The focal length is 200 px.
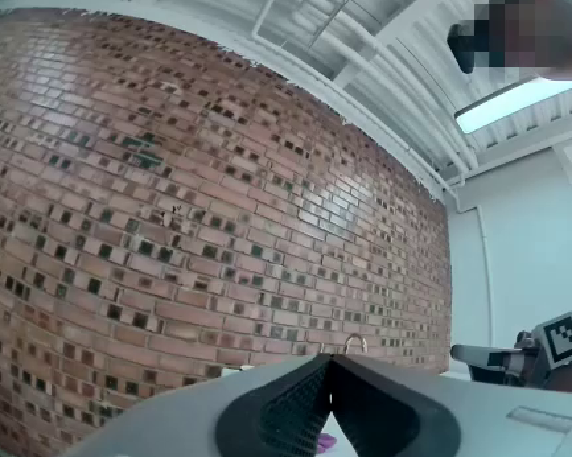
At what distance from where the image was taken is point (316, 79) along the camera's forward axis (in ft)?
4.172

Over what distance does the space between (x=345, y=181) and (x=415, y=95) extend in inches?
38.28

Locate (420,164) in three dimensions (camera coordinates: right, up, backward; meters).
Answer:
(1.284, 0.675, -1.668)

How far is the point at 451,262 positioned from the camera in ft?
5.093

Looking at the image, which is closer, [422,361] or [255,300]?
[255,300]

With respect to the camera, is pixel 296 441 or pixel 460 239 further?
pixel 460 239

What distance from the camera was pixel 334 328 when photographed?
2.819 ft

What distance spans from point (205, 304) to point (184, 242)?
239 millimetres

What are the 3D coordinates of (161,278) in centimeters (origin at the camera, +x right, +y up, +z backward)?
(-44.3, -16.1, -65.8)

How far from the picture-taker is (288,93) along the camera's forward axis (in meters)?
1.203

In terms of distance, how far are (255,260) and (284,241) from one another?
6.35 inches

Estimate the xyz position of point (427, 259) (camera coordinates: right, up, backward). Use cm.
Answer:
(114.4, -23.1, -135.9)

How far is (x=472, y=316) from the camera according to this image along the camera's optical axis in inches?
45.38

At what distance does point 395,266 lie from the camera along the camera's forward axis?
116.4 cm

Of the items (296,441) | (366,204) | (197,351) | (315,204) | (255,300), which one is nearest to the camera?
(296,441)

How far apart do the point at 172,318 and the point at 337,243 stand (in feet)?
2.648

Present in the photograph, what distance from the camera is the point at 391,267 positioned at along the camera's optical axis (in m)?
1.143

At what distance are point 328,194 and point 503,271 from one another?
1.639 meters

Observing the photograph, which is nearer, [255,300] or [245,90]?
[255,300]

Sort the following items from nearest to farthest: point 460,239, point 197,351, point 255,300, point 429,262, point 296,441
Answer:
point 296,441
point 197,351
point 255,300
point 429,262
point 460,239

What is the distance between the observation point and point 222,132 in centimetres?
92.5

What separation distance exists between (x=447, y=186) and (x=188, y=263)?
224.6 centimetres

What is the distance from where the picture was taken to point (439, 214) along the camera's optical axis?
1.682 m
